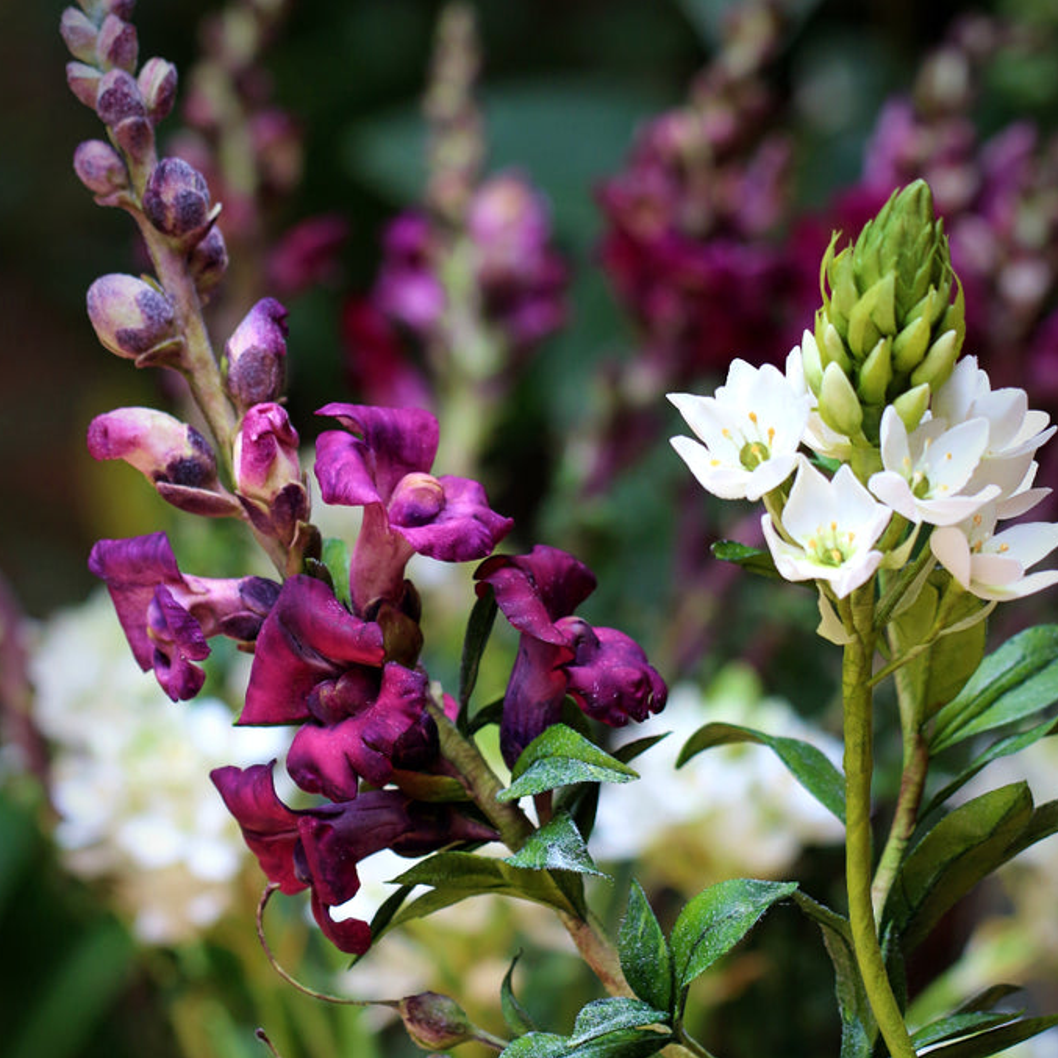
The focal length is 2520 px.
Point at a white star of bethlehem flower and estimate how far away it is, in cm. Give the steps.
Location: (744, 430)
Opposite edges: (702, 486), (785, 375)
Apparent size = √((785 - 702)² + (486 - 375)²) = 139 px
Physical size ≈ 2.4 cm
Distance = focal length · physical size / apparent size = 2520 · 2.4 / 139 = 43.5 cm
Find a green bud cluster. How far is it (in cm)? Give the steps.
Location: (886, 319)
Opposite edges: (855, 438), (921, 182)
Apparent size = √((921 - 855)² + (438 - 182)²) = 264 px
Physical size ≈ 4.4 cm
Distance = focal length · physical size / apparent size = 2520 · 4.4 / 264 = 42.0 cm
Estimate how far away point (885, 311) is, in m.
0.42
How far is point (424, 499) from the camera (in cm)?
43.4
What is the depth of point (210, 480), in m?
0.45
